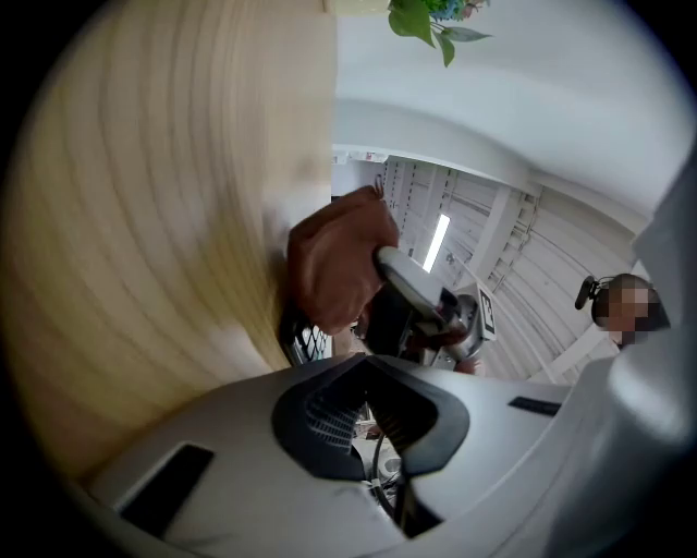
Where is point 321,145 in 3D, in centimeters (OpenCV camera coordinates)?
(-7.2, -24.3, 25.8)

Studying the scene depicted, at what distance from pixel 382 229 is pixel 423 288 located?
66mm

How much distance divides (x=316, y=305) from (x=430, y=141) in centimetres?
130.3

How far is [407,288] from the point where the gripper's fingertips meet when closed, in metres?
0.062

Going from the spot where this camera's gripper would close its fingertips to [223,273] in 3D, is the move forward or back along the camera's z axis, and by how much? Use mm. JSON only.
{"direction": "back", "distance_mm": 60}

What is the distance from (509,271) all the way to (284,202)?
8.576 feet

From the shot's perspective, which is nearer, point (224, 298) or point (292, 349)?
point (224, 298)

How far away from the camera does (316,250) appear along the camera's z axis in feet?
0.379

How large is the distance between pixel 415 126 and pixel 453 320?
1229mm

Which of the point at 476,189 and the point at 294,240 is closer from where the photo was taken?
the point at 294,240

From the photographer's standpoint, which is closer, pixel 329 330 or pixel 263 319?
pixel 263 319

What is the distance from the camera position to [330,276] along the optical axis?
4.87 inches

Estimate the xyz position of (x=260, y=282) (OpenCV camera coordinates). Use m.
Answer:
(-0.055, 0.005, 0.082)

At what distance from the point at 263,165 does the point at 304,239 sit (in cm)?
5.5

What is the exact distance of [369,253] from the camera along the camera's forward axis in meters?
0.141

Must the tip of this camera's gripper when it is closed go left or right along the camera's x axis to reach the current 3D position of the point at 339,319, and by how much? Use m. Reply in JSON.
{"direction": "left", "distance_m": 0.024}

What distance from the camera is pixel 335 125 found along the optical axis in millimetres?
799

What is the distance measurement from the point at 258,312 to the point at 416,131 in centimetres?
128.9

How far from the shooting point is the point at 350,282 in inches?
5.06

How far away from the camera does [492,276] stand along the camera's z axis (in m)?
2.014

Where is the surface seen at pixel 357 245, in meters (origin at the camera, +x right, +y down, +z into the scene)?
(-0.002, -0.024, 0.137)

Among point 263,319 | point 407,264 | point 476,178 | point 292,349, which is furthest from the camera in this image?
point 476,178

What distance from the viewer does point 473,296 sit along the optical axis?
168 mm

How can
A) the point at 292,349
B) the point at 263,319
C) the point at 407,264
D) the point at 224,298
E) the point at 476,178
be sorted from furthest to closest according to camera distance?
the point at 476,178
the point at 407,264
the point at 292,349
the point at 263,319
the point at 224,298

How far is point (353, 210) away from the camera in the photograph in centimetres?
13.5

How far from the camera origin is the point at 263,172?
0.234 feet

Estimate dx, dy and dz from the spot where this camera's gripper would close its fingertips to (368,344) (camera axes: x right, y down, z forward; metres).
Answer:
(0.003, 0.033, 0.079)
